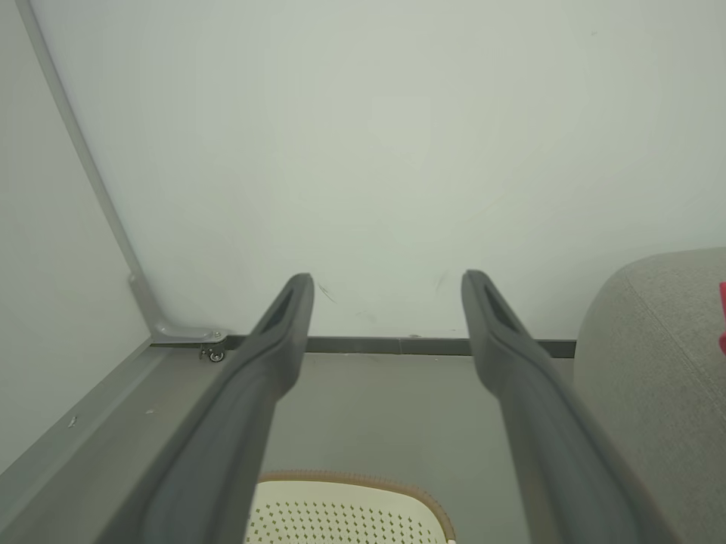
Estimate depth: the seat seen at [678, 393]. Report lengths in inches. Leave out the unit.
12.7
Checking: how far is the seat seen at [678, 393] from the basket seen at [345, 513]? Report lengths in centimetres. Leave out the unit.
44.4
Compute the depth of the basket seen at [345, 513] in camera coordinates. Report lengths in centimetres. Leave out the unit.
51.7
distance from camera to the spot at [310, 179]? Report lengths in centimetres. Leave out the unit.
77.6
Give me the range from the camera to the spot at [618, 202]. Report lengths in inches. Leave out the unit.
25.5
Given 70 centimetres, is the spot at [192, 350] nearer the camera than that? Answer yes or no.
No.
